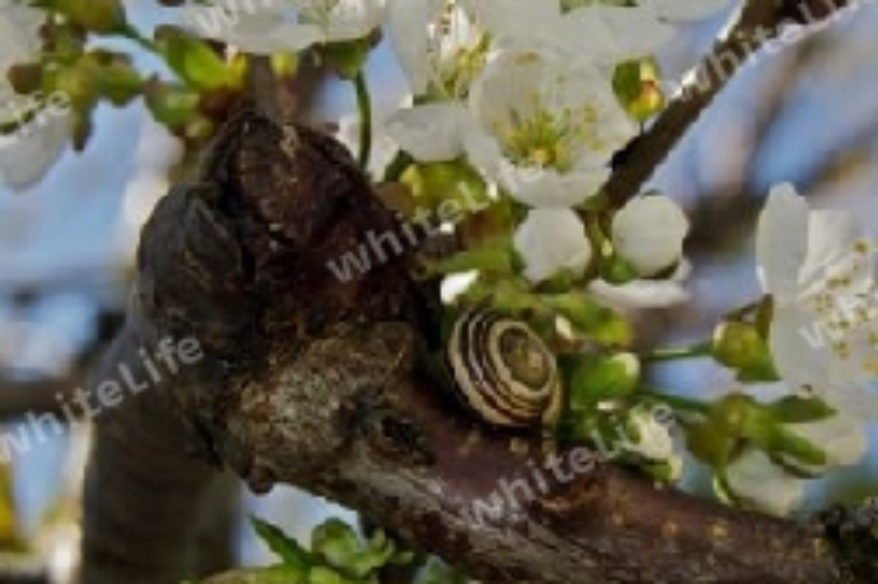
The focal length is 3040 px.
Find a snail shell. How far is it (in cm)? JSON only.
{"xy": [501, 372], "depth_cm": 34.1}
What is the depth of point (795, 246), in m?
0.388
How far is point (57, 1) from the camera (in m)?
0.375
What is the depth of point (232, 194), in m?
0.341
